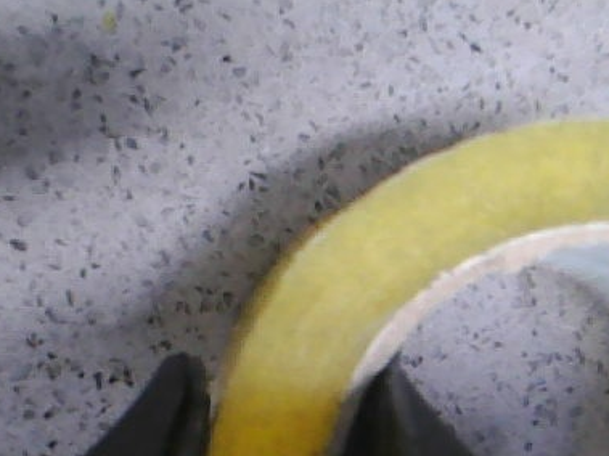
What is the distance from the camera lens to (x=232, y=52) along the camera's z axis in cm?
15.5

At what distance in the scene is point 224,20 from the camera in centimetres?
15.5

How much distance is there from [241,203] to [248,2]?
0.040m

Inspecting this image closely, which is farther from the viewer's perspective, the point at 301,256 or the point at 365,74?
the point at 365,74

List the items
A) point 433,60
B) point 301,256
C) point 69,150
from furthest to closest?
point 433,60 → point 69,150 → point 301,256

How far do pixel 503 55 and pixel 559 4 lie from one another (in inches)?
0.75

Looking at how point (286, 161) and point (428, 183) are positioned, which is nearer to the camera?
point (428, 183)

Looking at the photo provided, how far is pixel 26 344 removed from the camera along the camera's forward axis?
0.139m

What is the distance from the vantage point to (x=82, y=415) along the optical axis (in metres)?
0.141

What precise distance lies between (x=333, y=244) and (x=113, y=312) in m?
0.056

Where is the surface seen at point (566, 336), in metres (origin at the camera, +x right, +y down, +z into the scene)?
(0.056, 0.023, 0.171)

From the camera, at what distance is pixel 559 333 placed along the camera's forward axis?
0.171 meters

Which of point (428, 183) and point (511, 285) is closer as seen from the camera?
point (428, 183)

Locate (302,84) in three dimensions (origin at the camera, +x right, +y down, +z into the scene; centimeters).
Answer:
(0.0, -2.9, 15.9)

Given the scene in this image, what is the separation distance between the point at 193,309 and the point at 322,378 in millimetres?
50

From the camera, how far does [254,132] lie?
15.5 cm

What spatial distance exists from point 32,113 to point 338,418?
80mm

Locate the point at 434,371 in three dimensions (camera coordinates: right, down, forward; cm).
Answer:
(2.7, 3.0, 16.2)

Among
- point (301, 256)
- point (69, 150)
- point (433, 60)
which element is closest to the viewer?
point (301, 256)

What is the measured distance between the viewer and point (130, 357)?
0.475 feet

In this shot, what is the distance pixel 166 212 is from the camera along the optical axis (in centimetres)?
14.8

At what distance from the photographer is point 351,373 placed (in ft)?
0.346

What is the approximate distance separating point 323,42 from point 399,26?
0.057 ft
